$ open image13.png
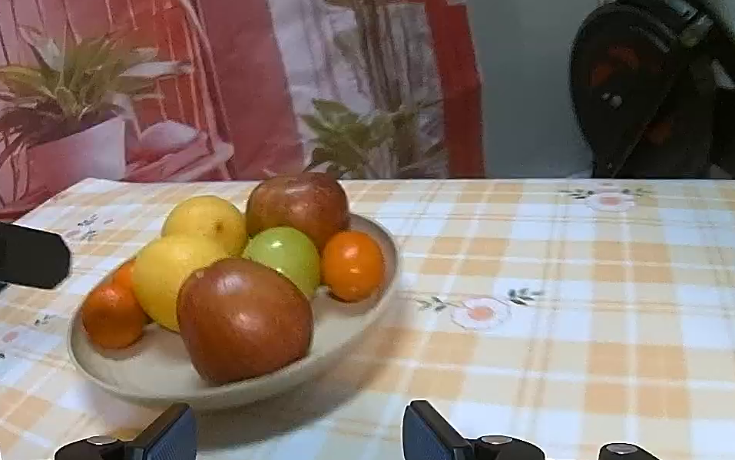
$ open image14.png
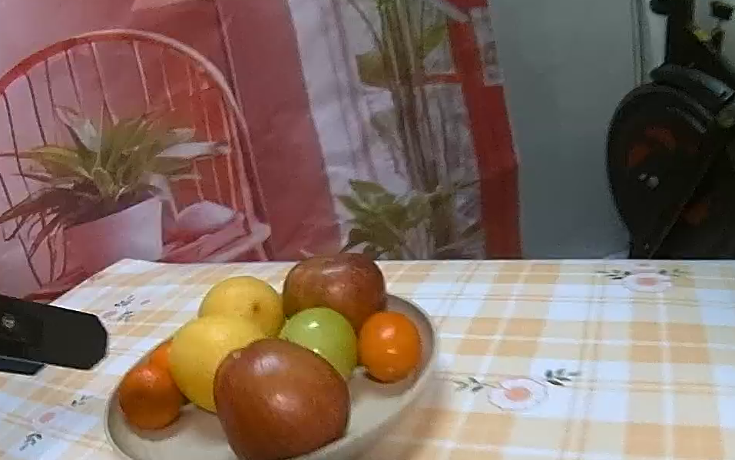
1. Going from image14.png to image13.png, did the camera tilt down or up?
down
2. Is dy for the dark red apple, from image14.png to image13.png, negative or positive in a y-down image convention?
negative
